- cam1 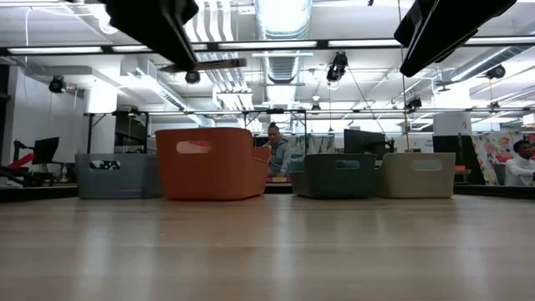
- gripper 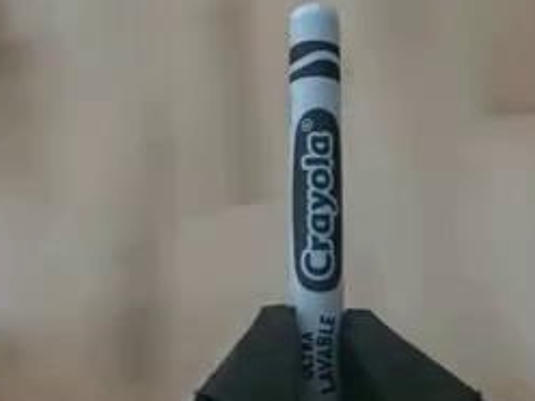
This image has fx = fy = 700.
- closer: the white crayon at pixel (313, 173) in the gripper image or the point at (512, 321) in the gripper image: the white crayon at pixel (313, 173) in the gripper image
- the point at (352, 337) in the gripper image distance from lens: 93 mm
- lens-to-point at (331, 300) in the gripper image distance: 105 mm
